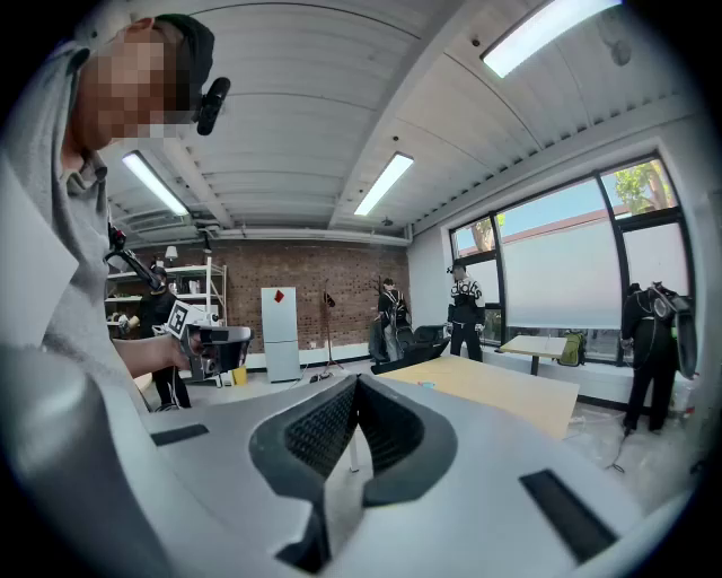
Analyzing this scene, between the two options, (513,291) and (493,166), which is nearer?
(493,166)

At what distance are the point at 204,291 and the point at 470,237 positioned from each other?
495.4cm

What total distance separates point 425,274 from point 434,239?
2.529 ft

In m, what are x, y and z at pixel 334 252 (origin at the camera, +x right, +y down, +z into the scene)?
(-0.545, -0.817, 3.506)

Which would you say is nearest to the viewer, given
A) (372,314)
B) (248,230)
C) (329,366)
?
(248,230)

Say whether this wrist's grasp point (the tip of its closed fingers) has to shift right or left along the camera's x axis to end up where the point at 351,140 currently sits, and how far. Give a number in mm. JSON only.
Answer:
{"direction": "left", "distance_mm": 89}

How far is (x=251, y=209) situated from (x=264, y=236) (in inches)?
21.55

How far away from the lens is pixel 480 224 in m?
2.58

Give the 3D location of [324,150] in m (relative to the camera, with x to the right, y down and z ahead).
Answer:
(-0.406, -1.582, 1.583)

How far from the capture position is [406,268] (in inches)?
162.88

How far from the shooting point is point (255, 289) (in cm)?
292.2

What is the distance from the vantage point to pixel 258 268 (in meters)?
2.96

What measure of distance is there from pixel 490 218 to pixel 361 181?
2.19 m

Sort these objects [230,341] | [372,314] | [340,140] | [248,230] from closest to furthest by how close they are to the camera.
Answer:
[230,341] < [340,140] < [248,230] < [372,314]

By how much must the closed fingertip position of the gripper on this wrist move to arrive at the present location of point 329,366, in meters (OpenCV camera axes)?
(-0.590, 1.417, 3.053)

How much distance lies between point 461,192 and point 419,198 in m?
0.73

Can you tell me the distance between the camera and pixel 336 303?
347.2 centimetres

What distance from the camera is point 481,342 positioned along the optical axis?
2647 mm

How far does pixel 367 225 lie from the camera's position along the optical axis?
369.9 centimetres

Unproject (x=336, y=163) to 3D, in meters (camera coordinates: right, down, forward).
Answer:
(-0.291, -1.572, 1.798)

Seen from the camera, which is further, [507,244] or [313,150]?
[507,244]

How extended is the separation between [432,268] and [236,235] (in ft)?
12.59

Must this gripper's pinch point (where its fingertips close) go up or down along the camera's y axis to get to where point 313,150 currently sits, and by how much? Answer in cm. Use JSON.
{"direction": "up", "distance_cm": 162.8}

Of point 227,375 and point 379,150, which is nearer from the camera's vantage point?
point 379,150

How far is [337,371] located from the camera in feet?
9.56

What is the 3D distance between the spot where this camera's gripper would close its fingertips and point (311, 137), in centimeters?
212.6

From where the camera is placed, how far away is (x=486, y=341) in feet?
8.37
